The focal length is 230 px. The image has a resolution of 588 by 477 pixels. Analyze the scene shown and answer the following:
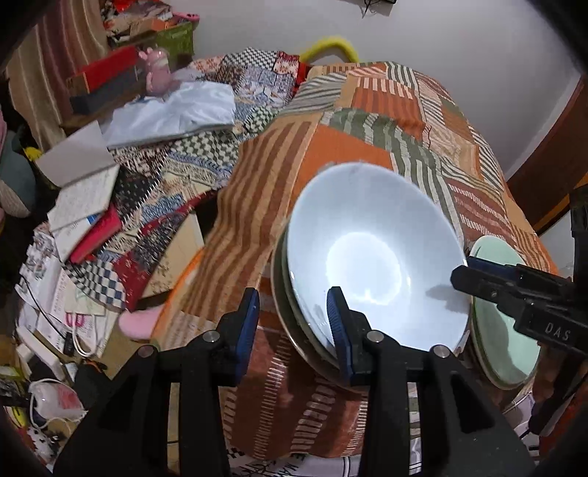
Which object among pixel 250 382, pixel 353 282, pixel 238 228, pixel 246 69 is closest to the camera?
pixel 250 382

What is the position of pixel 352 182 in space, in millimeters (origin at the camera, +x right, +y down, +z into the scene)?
(39, -37, 147)

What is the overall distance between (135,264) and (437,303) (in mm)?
389

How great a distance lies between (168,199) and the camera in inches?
16.90

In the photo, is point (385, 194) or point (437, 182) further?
point (437, 182)

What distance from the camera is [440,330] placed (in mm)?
120

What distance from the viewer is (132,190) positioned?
0.412 m

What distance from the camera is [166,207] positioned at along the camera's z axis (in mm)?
424

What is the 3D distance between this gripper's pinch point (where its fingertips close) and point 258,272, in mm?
42

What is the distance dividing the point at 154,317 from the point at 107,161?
1.164 ft

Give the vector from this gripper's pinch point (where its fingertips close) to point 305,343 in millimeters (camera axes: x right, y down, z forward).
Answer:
(6, 19, -25)

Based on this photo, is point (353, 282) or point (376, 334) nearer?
point (376, 334)

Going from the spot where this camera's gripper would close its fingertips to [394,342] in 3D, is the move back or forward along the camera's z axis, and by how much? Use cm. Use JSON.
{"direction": "back", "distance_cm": 6.0}

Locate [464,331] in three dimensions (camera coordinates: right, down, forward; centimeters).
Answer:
(11.1, 6.2, 10.7)

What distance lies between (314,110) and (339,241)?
0.342 m

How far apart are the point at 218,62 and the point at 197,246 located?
0.893m

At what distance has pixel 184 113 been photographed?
45.8cm

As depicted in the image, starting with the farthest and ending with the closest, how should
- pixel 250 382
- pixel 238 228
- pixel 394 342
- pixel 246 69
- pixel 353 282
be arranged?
pixel 246 69 → pixel 238 228 → pixel 353 282 → pixel 250 382 → pixel 394 342

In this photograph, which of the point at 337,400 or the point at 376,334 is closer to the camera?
the point at 376,334

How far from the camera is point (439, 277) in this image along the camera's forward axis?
14.4 cm

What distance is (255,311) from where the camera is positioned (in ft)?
0.338

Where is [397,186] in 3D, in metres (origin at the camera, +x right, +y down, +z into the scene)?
(0.076, -0.037, 0.151)

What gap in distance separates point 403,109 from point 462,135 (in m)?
0.227

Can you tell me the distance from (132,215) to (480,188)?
2.290ft

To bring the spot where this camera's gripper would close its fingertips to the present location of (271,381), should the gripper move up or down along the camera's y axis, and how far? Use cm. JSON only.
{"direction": "down", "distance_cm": 5.5}

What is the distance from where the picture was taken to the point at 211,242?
0.819 ft

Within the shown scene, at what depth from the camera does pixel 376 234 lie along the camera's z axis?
163 mm
